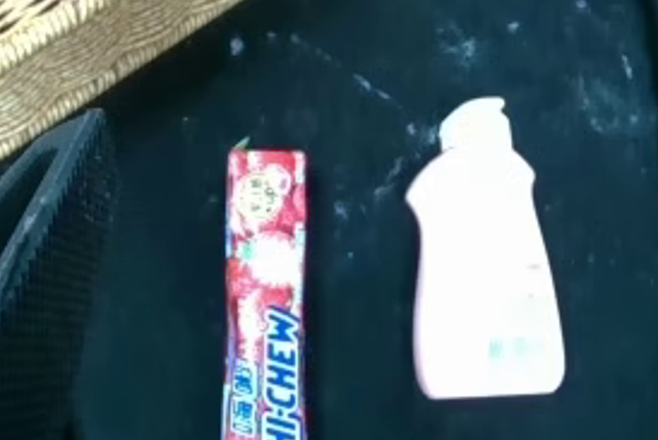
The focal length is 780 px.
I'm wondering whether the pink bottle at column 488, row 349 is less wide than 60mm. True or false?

True.

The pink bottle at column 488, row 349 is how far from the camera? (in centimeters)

27.5

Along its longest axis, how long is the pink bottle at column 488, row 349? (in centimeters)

11.5

